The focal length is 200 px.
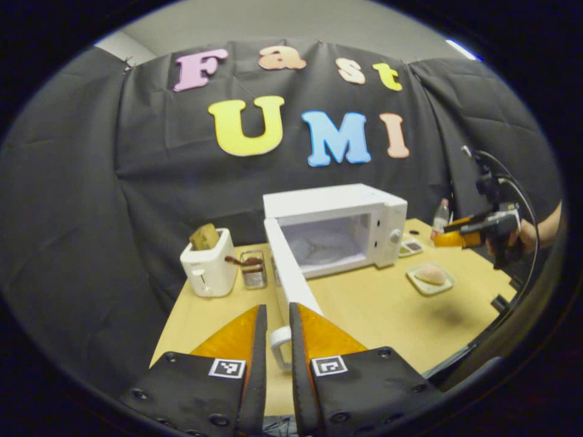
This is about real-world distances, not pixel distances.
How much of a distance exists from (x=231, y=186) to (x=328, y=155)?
48.7 cm

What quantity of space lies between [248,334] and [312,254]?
64.7cm

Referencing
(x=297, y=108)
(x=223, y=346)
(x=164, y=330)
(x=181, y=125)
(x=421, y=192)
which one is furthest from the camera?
(x=421, y=192)

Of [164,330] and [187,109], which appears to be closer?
[164,330]

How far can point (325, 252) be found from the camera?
2.361ft

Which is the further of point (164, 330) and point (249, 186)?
point (249, 186)

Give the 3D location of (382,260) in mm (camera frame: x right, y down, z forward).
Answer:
(326, 163, 619)

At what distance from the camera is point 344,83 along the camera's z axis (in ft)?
2.589

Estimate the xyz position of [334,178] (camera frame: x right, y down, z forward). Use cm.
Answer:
(21.7, -22.7, 92.8)

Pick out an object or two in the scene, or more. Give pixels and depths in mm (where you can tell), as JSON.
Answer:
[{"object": "toaster", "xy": [209, 267], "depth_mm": 503}, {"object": "white door handle", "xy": [282, 346]}, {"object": "small rack", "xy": [253, 268], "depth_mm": 573}]

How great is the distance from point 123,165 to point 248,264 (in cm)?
76.1

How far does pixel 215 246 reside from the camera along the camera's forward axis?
0.595 meters

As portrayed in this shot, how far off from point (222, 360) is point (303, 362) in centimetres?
3.6

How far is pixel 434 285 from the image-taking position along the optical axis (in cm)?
48.2

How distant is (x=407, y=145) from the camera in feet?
3.129

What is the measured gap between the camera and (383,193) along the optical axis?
0.656 meters

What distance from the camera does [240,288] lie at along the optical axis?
1.932 feet

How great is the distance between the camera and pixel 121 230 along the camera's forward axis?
59.9 centimetres
